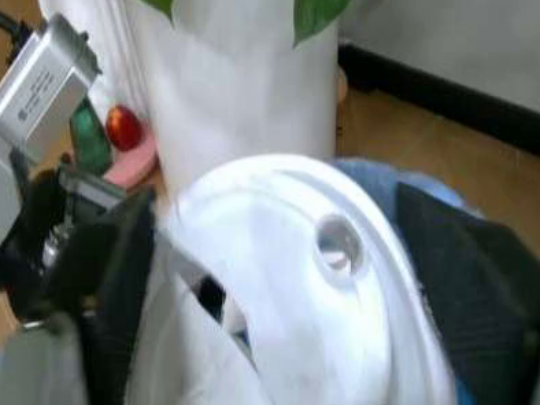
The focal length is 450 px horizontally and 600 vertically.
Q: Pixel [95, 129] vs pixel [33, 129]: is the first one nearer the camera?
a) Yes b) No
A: b
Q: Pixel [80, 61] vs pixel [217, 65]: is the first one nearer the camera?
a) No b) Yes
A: b
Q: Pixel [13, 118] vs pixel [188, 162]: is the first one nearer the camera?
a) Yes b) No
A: a
